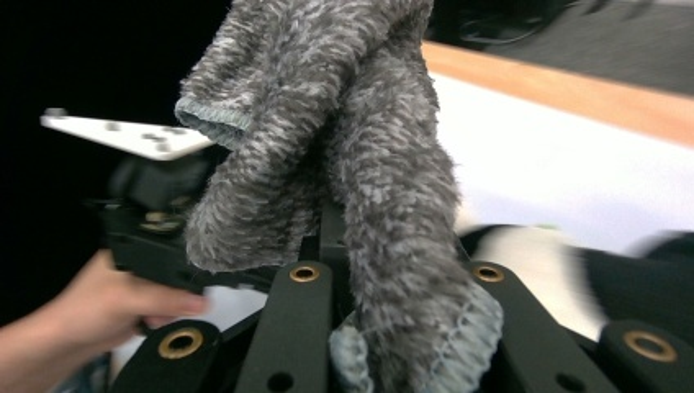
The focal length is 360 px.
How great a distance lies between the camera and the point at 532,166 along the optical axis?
330mm

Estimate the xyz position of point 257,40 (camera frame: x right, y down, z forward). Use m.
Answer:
(-0.026, -0.045, 0.102)

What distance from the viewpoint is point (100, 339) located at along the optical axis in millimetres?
236

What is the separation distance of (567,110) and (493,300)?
386 millimetres

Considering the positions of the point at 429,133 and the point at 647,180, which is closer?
the point at 429,133

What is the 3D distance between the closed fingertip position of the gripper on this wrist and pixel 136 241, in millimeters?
166

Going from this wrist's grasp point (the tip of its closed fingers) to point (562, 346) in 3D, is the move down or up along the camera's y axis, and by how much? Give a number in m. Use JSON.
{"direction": "down", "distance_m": 0.018}

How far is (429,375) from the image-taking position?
0.188 feet

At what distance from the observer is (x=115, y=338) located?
0.796ft

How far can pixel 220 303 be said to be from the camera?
0.381m

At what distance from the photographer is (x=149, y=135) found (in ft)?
0.700

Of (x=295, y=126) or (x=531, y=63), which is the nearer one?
(x=295, y=126)

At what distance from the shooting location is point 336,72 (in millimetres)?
85

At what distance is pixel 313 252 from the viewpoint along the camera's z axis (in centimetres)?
9.5

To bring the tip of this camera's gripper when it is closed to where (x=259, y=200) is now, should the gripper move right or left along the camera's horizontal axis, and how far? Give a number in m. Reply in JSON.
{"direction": "left", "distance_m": 0.032}

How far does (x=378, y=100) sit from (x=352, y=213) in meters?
0.028

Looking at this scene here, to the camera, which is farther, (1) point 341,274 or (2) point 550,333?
(1) point 341,274

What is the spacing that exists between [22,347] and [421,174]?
11.60 inches

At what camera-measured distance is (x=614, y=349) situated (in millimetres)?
59

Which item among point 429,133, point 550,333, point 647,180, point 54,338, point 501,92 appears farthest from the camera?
point 501,92

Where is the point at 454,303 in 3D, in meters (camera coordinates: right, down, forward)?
(0.019, 0.019, 0.061)

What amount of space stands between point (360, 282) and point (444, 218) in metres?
0.021

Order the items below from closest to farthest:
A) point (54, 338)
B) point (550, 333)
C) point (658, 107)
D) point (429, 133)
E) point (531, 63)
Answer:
point (550, 333), point (429, 133), point (54, 338), point (658, 107), point (531, 63)

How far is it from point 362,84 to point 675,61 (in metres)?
1.510

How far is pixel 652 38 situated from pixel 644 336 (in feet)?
5.269

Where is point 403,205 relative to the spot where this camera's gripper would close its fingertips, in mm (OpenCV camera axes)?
(3, -5, -40)

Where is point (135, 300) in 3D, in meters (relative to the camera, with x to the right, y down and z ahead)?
(-0.132, 0.065, 0.220)
